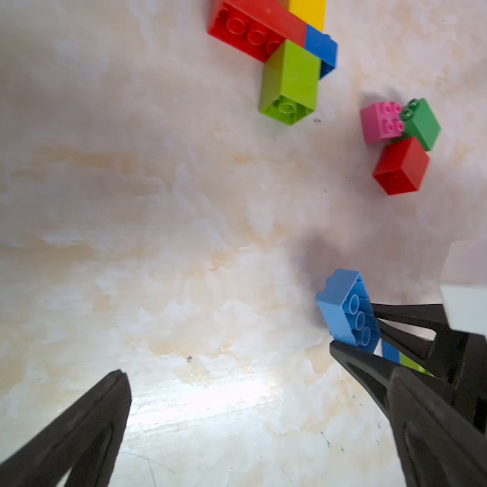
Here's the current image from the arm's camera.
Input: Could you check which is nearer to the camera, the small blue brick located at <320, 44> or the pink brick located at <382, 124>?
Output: Pretty sure it's the small blue brick.
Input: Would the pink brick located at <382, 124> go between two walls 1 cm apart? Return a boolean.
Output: False
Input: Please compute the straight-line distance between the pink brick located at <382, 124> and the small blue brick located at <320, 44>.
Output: That's roughly 95 mm.
